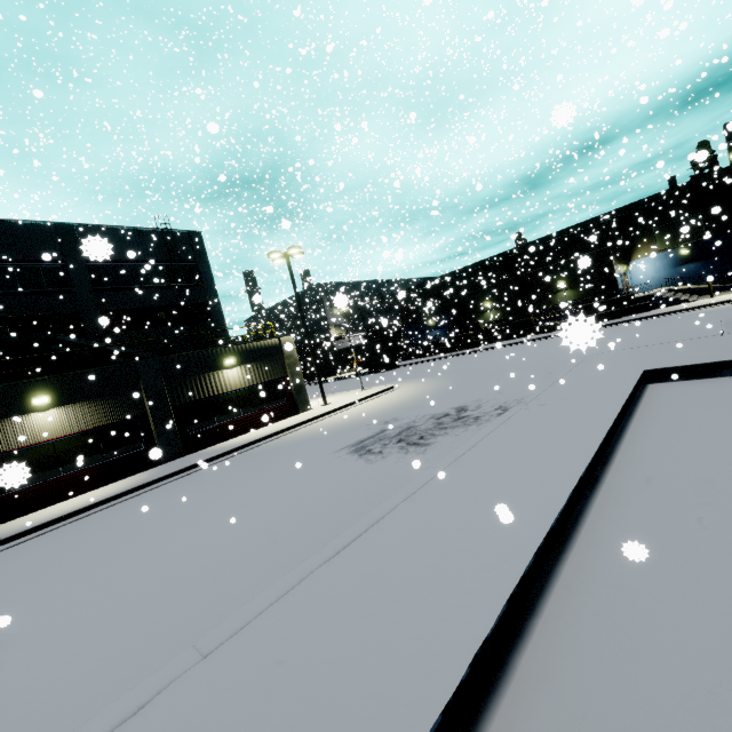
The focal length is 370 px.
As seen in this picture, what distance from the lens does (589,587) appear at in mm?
4121

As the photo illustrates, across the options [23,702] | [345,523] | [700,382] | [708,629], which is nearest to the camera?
[708,629]

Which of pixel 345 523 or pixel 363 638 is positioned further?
pixel 345 523

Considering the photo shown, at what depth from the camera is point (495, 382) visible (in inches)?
687

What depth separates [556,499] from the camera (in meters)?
5.23

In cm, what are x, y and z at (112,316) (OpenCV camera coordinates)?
(-1637, -322, 2366)

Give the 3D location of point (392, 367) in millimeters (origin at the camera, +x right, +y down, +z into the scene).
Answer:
(3309, 211, 45062)

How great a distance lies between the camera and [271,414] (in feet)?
68.0

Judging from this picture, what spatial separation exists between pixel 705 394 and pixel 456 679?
10340 millimetres

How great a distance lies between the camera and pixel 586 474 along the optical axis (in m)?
5.93

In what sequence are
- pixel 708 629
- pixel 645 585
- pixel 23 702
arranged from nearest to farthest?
pixel 708 629
pixel 645 585
pixel 23 702

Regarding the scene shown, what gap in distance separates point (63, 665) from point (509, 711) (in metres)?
5.56

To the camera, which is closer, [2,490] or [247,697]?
[247,697]

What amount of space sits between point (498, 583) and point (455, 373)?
70.7 feet

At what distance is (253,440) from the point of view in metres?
17.0

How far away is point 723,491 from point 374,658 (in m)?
5.44

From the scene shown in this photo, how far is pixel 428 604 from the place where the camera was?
3838mm

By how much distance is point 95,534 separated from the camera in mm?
9961

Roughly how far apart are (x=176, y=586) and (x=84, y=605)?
5.66 ft

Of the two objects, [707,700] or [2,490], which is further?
[2,490]

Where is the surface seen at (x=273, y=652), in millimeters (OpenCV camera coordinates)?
(-934, 2905, 3711)

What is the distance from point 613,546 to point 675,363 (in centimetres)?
951

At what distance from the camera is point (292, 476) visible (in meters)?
10.7
